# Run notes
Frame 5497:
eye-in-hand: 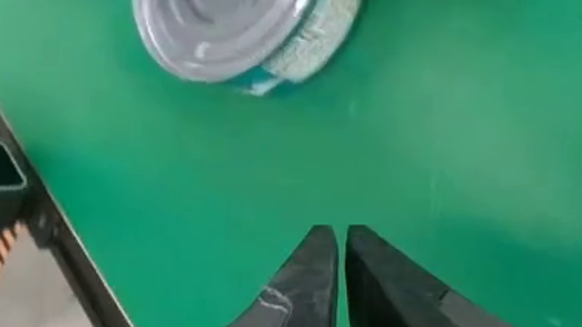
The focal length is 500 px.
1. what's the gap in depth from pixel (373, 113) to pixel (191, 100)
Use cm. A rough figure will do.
5 centimetres
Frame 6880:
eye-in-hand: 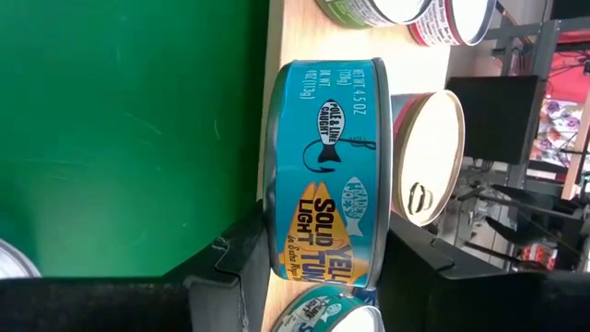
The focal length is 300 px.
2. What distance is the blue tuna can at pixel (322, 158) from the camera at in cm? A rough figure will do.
8 centimetres
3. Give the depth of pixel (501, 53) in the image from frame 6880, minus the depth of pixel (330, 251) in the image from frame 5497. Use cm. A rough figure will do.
252 centimetres
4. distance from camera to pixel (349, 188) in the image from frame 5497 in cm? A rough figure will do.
17 centimetres
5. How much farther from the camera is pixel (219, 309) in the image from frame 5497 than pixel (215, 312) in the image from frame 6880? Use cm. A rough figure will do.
16 centimetres
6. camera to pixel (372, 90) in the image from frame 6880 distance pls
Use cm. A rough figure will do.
8 centimetres
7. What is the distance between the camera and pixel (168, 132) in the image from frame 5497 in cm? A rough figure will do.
22 centimetres
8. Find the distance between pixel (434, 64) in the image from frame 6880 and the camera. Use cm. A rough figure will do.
25 centimetres
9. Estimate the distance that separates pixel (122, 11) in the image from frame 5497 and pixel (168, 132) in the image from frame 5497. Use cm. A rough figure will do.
7 centimetres
